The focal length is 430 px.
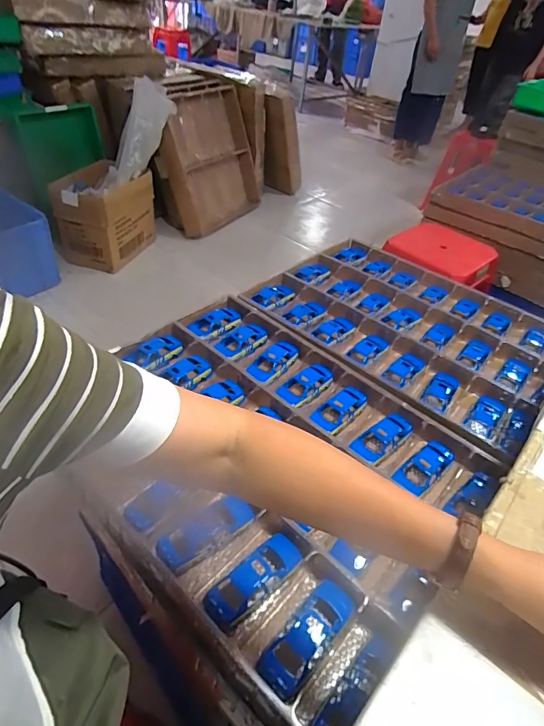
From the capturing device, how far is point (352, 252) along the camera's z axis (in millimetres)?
1132

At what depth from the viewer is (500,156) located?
1956 mm

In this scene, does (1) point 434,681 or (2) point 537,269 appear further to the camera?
(2) point 537,269

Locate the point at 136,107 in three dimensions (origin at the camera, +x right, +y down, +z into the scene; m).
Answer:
(-0.533, -1.007, 1.700)

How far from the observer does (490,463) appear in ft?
2.152

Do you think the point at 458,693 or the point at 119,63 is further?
the point at 119,63

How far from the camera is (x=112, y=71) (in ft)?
6.889

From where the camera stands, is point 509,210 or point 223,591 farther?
point 509,210

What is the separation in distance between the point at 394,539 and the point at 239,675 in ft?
0.907

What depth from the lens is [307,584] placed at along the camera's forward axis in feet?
1.759

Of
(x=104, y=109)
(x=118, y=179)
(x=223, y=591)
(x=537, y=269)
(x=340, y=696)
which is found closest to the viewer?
(x=340, y=696)

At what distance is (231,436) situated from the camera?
12.76 inches

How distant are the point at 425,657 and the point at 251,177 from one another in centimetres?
257.1

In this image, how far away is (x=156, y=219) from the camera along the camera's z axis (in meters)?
2.297

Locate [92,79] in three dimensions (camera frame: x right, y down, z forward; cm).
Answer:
(-87.8, -139.1, 211.5)

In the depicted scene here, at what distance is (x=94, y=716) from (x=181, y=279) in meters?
1.787

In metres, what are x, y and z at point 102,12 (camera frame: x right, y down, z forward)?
(-0.793, -1.634, 2.014)

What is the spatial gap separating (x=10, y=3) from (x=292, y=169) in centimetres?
153.3

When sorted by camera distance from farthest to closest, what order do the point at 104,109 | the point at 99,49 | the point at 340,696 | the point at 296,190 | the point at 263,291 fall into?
the point at 296,190 > the point at 104,109 > the point at 99,49 > the point at 263,291 > the point at 340,696

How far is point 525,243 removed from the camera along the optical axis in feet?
4.655

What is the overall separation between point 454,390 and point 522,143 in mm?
1594

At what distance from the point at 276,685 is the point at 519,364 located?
2.375 ft

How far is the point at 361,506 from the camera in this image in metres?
0.311
